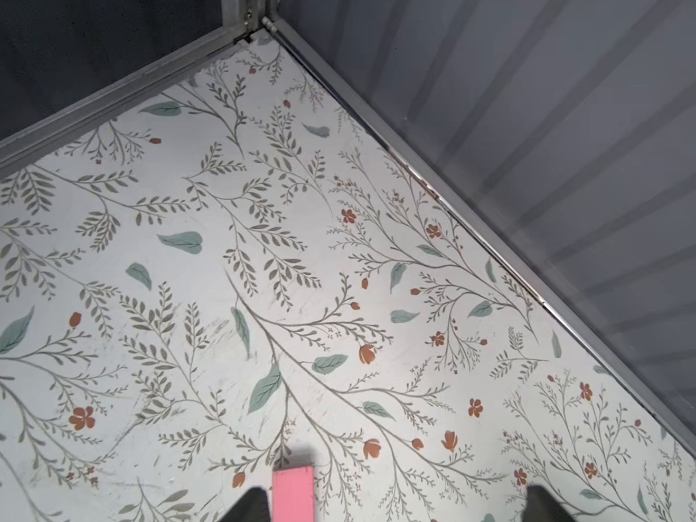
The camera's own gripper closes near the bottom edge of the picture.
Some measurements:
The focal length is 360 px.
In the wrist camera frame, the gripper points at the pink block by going down.
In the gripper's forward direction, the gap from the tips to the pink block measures 10 centimeters.
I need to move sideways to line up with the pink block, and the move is 7 centimeters to the left.
